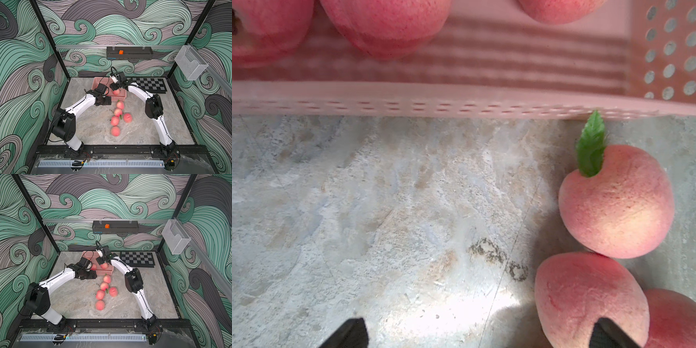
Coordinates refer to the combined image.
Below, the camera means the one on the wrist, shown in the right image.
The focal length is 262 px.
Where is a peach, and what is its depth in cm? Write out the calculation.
Position in the image: (587, 300)
Edges: (542, 328), (636, 281)
Size in the image = √((636 - 542)² + (328 - 281)²) = 105 px
True size ≈ 7.0 cm
Distance from the camera = focal length × true size / size in the image = 262 × 7.0 / 105 = 17.5 cm
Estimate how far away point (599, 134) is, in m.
0.19
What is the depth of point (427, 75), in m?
0.18
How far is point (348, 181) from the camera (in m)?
0.18
